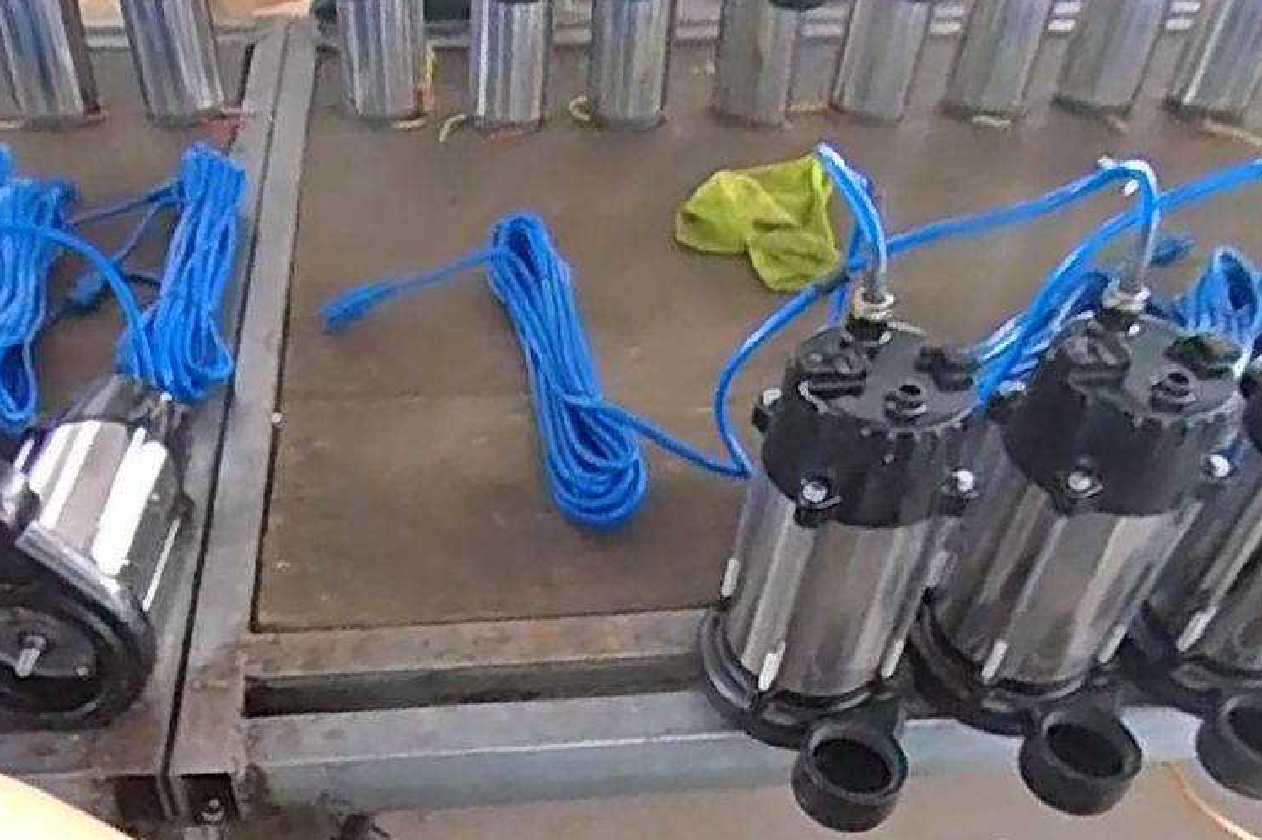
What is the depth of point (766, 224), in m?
1.084
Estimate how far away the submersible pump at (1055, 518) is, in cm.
62.3
